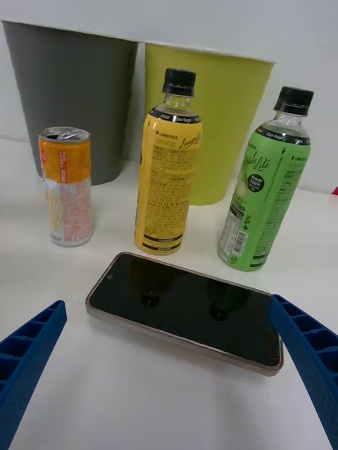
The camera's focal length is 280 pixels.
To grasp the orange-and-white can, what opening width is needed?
My estimate is 0.047 m.
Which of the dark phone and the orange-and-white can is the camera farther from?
The orange-and-white can is the more distant one.
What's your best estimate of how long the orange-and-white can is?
That's around 0.138 m.
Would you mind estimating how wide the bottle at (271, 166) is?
Looks like 0.061 m.
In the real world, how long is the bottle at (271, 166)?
It's about 0.203 m long.
